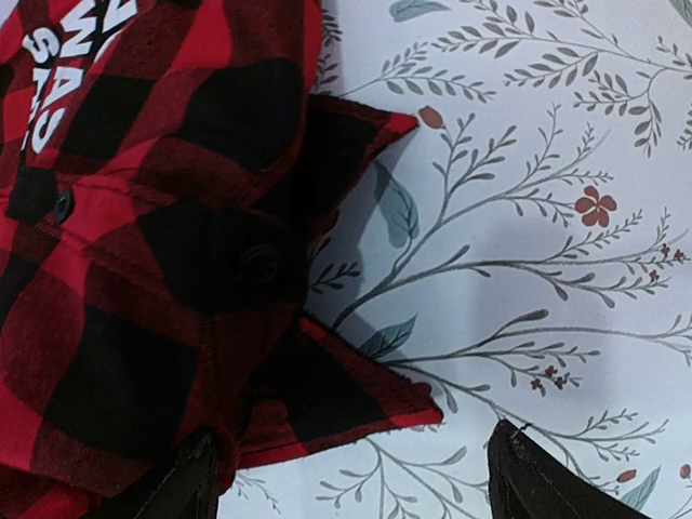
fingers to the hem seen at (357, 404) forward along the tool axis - 21 mm
